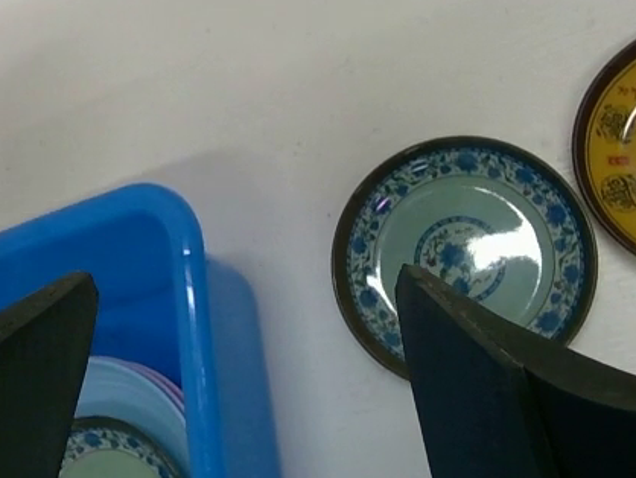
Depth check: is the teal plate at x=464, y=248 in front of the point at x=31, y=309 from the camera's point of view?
no
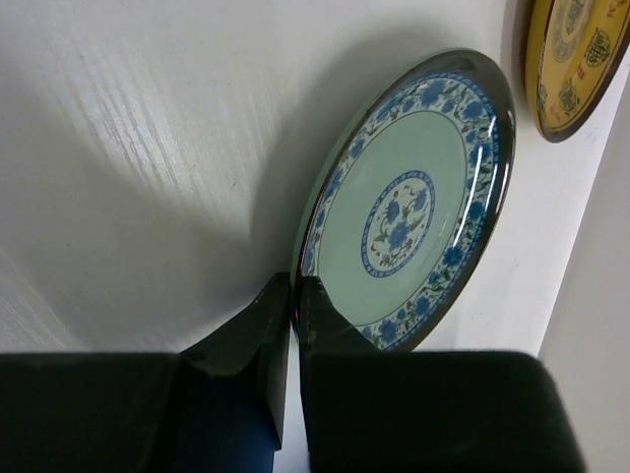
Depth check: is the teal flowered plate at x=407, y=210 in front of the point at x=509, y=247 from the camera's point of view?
yes
